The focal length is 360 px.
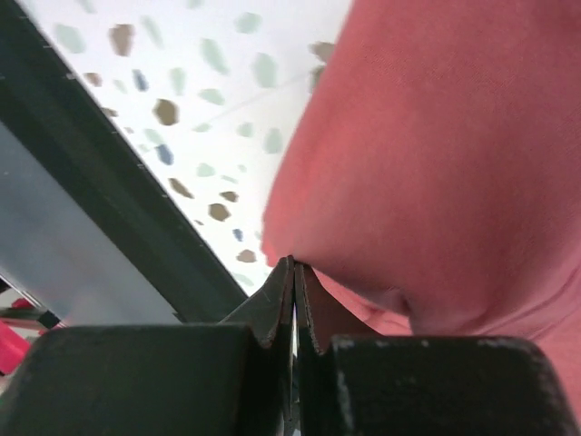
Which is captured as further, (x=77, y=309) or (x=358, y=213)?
(x=77, y=309)

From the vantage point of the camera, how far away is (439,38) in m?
0.118

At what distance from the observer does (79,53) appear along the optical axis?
0.654 feet

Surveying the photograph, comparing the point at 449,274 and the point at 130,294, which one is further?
the point at 130,294

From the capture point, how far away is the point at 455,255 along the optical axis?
0.528ft

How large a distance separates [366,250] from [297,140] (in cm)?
5.9

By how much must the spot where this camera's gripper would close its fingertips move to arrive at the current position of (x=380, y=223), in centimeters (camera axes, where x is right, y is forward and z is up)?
(3.9, 1.2, 1.8)

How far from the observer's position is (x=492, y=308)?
16.7cm

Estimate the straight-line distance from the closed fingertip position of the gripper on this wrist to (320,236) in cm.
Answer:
2.4

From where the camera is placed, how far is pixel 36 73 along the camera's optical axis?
0.728 feet

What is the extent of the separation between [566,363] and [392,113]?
0.541ft

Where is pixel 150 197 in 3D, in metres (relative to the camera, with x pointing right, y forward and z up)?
(-0.107, 0.259, 0.019)

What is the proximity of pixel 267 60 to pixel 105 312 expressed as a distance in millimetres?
452

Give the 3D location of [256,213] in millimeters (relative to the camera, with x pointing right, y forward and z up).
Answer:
(-26, 224, 6)

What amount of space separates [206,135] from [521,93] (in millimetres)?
149

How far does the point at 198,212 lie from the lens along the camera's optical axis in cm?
24.9

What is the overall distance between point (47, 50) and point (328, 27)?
0.577ft

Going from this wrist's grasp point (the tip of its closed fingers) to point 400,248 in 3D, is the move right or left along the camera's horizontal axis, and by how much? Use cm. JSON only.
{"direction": "right", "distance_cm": 4.9}

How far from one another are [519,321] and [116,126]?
0.256 metres

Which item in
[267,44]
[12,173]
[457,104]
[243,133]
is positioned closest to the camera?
[457,104]

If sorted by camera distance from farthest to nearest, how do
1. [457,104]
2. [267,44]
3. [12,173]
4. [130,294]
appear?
1. [130,294]
2. [12,173]
3. [267,44]
4. [457,104]

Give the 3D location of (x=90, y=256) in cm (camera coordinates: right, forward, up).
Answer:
(-21.8, 37.3, -3.5)

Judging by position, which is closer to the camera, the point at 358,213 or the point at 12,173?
the point at 358,213

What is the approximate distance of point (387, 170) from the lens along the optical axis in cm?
15.0

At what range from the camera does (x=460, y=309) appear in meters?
0.170

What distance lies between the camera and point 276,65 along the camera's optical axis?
154mm

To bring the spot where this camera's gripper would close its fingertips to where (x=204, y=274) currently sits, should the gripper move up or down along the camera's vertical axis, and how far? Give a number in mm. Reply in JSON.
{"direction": "down", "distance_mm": 25}
